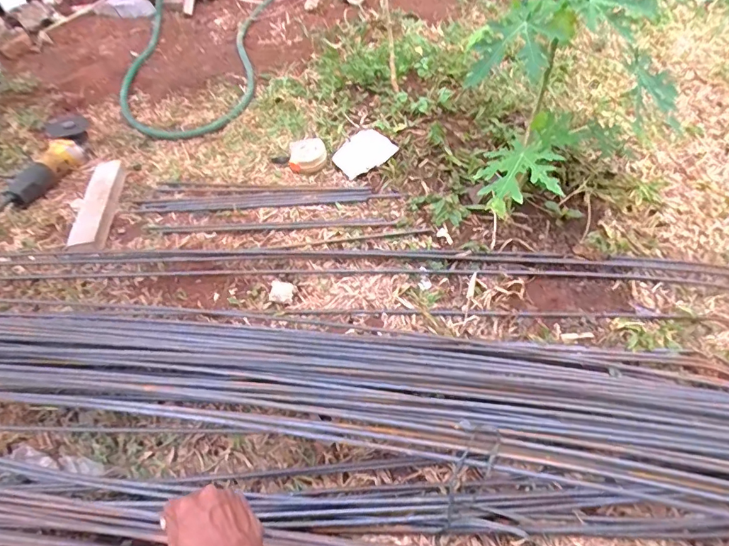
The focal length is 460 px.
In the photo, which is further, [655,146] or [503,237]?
[655,146]

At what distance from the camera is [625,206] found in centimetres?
87.3

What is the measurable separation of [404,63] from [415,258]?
0.661 m

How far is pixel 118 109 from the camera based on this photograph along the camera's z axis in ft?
4.968

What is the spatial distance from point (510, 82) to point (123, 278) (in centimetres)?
102.0

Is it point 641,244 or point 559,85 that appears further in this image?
point 559,85

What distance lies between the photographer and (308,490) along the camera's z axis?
2.111 ft

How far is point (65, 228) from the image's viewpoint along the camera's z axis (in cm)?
101.0

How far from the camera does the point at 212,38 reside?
160.9 cm

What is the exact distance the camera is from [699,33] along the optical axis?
52.00 inches

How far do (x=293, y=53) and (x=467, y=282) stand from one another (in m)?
1.037

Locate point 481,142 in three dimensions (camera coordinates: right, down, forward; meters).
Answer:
(0.253, -0.281, 0.991)

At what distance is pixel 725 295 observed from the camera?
79.3cm

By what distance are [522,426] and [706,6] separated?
1.568 m

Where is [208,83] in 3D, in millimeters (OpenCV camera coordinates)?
(-478, -578, 1408)

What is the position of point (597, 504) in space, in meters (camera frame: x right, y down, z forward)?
(0.292, 0.291, 0.579)

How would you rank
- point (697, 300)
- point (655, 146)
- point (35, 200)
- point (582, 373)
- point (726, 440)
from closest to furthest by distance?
point (726, 440) < point (582, 373) < point (697, 300) < point (655, 146) < point (35, 200)

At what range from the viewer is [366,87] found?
120.0 centimetres

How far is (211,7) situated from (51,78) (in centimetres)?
68.3

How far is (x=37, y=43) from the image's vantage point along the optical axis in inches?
70.74

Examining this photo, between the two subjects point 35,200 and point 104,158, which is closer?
point 35,200

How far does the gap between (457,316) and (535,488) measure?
0.287 m

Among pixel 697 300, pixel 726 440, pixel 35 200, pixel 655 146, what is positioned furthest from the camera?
pixel 35 200
